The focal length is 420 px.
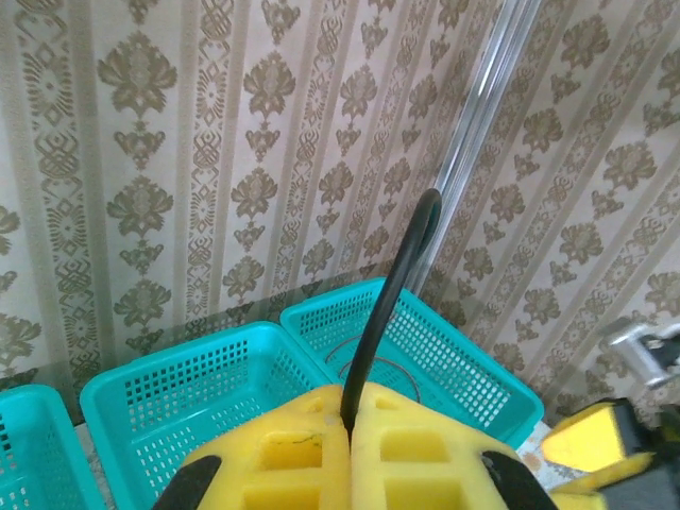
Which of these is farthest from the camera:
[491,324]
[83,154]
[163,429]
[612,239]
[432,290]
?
[432,290]

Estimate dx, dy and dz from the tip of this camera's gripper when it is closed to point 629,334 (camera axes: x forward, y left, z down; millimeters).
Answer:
(167, -180, 16)

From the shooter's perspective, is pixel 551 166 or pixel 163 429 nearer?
pixel 163 429

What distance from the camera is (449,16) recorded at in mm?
590

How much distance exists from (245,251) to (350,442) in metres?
0.53

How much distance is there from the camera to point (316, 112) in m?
0.53

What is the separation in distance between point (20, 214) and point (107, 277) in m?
0.11

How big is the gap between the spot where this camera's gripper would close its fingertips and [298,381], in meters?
0.50

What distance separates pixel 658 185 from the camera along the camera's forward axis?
0.58m

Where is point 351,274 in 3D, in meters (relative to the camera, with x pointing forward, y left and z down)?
(0.796, -0.014, 0.036)

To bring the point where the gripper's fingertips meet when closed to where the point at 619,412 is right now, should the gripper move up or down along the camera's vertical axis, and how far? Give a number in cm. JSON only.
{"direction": "down", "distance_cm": 8.4}

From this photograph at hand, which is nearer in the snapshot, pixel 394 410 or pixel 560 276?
pixel 394 410

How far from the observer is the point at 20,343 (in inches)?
17.20

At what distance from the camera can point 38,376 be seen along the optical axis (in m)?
0.47

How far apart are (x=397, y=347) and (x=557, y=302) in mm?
292

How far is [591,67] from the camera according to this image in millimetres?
611

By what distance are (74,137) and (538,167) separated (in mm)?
661

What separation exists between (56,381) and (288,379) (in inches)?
11.16

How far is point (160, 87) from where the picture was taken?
39.2 cm

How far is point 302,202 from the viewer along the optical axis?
602 mm

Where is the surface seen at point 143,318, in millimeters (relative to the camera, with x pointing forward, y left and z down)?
(527, 255, 80)

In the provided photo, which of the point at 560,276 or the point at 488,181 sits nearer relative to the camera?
the point at 560,276

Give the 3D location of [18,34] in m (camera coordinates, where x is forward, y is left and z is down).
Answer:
(0.308, 0.243, -0.166)

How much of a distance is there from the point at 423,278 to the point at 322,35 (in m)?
0.58

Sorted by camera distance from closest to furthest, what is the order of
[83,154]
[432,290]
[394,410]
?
[394,410]
[83,154]
[432,290]

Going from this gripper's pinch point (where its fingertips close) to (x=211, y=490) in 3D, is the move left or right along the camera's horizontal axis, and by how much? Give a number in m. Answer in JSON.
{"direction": "left", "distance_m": 0.020}

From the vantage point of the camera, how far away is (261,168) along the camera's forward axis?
0.52 metres
